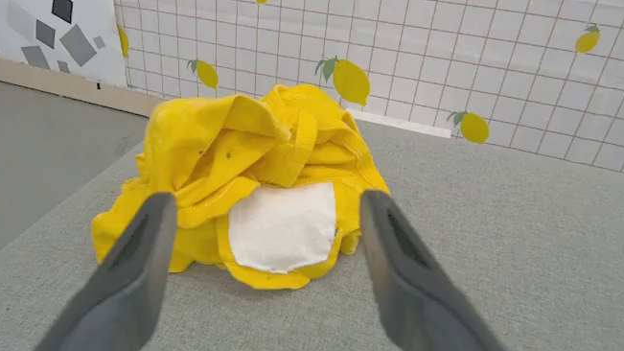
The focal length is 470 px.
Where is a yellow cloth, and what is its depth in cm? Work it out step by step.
Location: (231, 144)
Endpoints: (229, 269), (258, 101)
Size in pixels = sqrt((258 - 229)**2 + (269 - 101)**2) = 170 px
Actual size ~ 9.5 cm
Distance from the camera = focal length * actual size / size in pixels = 470 * 9.5 / 170 = 26.3 cm
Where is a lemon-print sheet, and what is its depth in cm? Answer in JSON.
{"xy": [550, 2], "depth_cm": 75.6}
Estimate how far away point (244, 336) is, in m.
0.251
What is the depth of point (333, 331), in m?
0.251
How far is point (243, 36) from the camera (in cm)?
99.8
